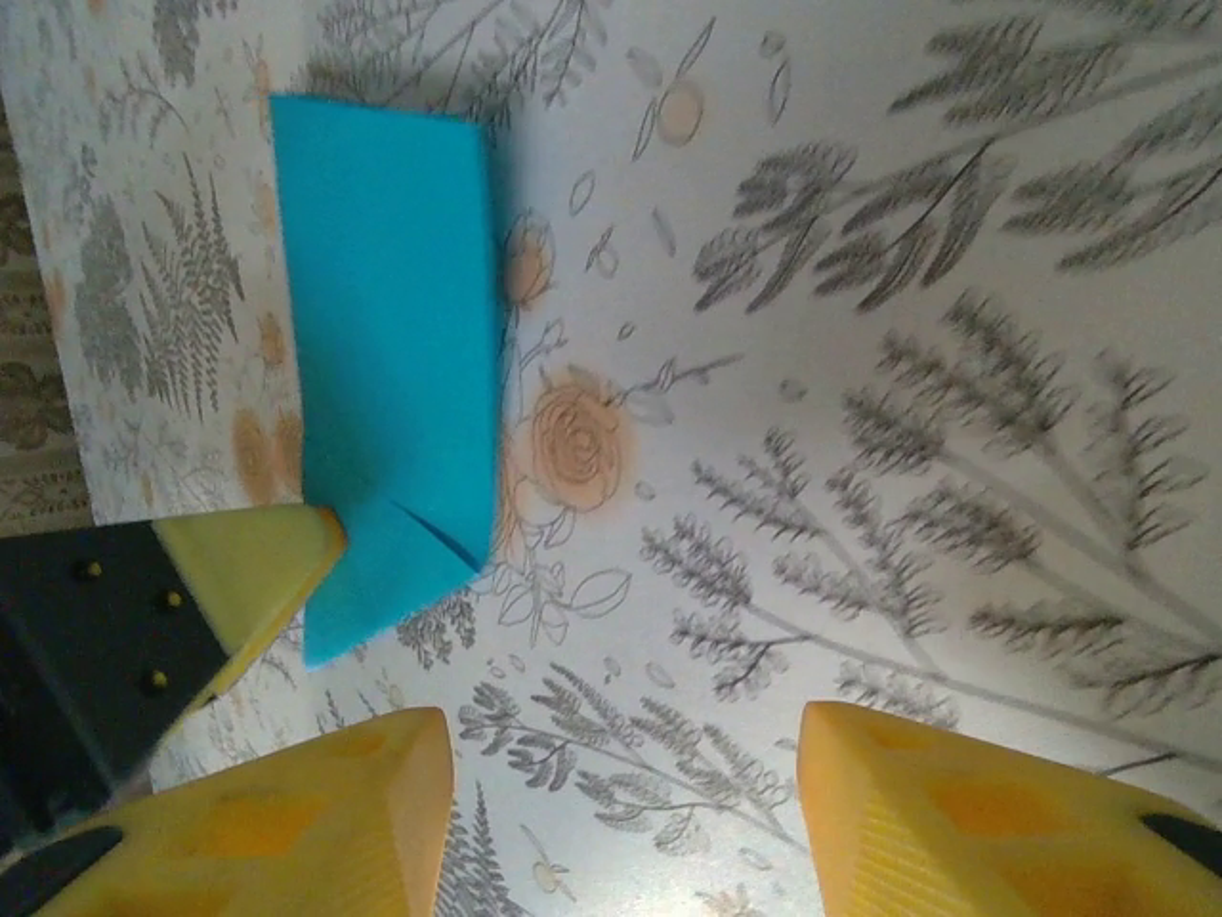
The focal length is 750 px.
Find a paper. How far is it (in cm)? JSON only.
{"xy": [384, 190], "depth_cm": 16.8}
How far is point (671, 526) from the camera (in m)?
0.138
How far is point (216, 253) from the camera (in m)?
0.278
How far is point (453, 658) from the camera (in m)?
0.203
